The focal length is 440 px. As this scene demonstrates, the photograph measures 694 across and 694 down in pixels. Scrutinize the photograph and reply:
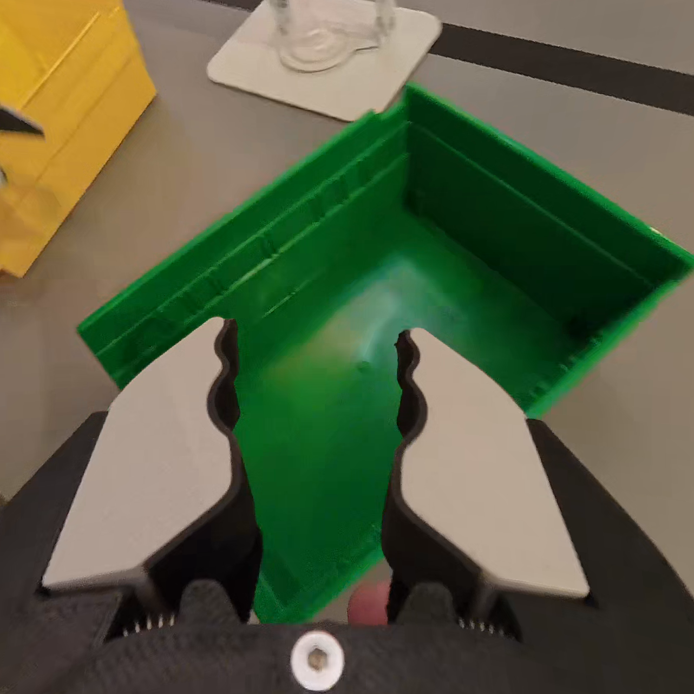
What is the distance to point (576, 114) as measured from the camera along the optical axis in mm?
416

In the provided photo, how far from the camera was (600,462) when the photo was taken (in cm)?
29.6

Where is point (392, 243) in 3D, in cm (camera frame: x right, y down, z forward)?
(3.6, -8.7, 38.0)

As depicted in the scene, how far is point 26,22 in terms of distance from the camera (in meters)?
0.477

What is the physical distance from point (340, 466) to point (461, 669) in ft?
0.869

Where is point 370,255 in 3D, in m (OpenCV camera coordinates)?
(0.017, -0.077, 0.377)

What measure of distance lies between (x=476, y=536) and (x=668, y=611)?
25 millimetres

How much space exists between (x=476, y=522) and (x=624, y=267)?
0.249 m

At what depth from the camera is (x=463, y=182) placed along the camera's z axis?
0.325 m

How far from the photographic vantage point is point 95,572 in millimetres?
58

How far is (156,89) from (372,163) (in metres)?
0.338

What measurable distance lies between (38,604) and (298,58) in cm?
55.0

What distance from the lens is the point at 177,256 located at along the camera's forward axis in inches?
10.70

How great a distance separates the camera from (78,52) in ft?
1.265

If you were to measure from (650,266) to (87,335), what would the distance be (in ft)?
1.077

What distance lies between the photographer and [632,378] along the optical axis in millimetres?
316

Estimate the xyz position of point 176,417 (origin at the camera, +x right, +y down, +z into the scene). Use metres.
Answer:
(-0.035, 0.014, 0.086)

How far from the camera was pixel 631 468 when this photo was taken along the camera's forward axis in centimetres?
29.3
